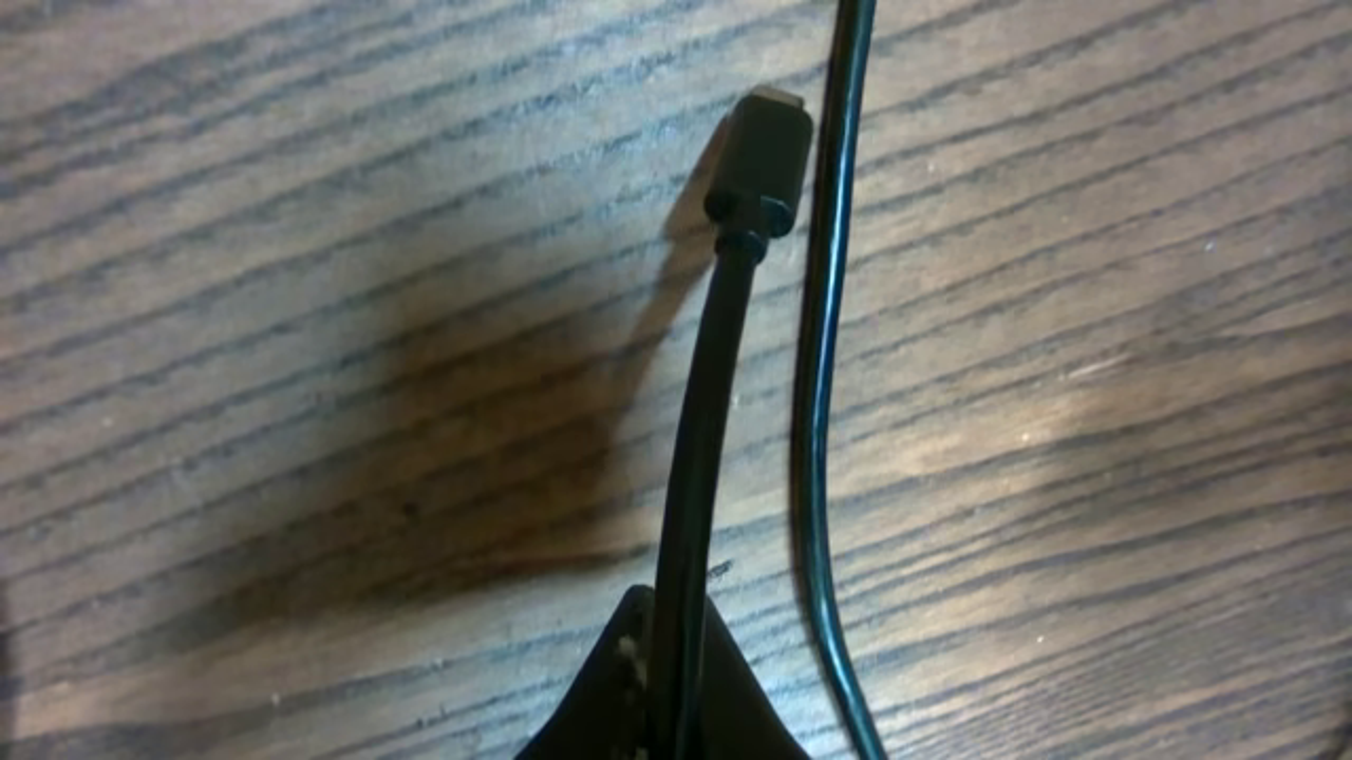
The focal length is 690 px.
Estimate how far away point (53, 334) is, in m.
0.092
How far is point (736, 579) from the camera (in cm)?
11.5
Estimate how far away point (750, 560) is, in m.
0.115
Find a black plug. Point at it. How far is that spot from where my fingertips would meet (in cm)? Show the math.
Where the fingertips would meet: at (671, 625), depth ~ 9.5 cm
Black plug: at (753, 197), depth ~ 9.4 cm
Forward = object depth - fingertip depth = 9.4 - 9.5 = -0.1 cm
Right of the fingertips ~ 1.1 cm
Down from the fingertips ~ -5.9 cm
Straight-line distance = sqrt(forward**2 + right**2 + down**2) = sqrt((-0.1)**2 + 1.1**2 + (-5.9)**2) = 6.0 cm
